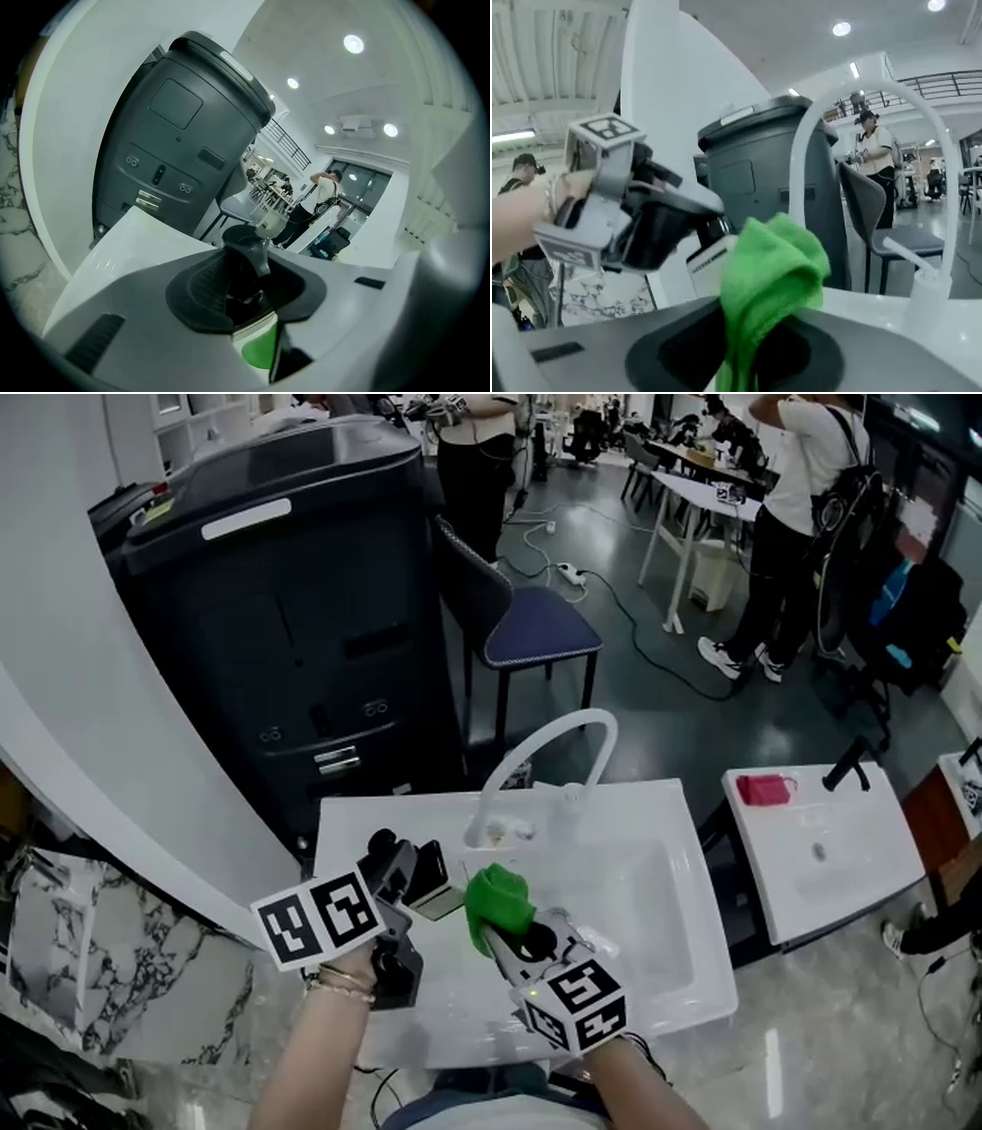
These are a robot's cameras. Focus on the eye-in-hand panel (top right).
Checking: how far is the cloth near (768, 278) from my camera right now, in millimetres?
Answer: About 73mm from the camera.
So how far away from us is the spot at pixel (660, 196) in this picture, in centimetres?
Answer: I'd estimate 16.1cm.
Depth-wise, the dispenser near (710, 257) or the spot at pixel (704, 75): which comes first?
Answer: The dispenser near (710, 257) is in front.
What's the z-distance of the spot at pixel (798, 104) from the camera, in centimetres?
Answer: 49.3cm.
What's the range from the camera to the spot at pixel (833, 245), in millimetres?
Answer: Its depth is about 511mm.
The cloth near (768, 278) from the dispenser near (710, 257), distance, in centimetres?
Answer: Just about 10.9cm.
